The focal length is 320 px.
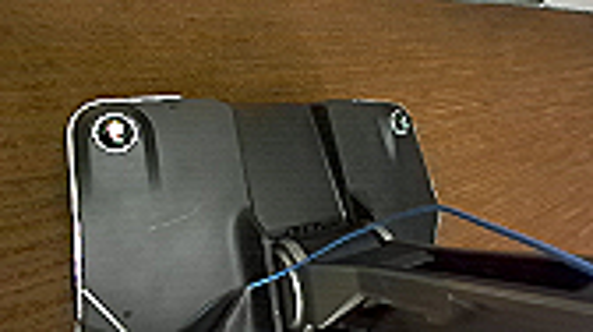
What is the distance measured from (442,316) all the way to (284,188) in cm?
36.5

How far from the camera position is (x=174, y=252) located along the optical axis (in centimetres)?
43.5

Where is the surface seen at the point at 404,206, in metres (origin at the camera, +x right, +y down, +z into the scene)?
(0.214, 0.082, 0.638)

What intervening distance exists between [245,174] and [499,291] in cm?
37.7

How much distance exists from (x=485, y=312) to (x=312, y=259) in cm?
22.9

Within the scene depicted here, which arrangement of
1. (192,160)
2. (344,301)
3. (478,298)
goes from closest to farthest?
(478,298) < (344,301) < (192,160)

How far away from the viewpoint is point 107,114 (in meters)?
0.432

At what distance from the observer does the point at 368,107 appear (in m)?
0.673

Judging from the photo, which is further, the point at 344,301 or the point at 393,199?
the point at 393,199

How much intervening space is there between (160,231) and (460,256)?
0.366 metres

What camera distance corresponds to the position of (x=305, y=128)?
2.093 feet

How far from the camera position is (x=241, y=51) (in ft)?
2.342

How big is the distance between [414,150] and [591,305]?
55.3 centimetres

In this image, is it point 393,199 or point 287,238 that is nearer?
point 287,238

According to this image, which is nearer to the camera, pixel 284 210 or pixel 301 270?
pixel 301 270

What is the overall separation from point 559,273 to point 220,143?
0.427 meters

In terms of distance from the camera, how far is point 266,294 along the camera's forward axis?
1.467ft

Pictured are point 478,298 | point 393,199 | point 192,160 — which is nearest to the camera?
point 478,298

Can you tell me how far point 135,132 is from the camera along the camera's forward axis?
1.448 feet

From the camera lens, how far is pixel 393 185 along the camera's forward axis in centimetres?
64.3

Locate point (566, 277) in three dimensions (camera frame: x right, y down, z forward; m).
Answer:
(0.188, 0.078, 0.223)

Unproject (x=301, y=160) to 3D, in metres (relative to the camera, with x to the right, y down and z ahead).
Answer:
(0.010, -0.009, 0.603)

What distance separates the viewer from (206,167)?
1.585 feet
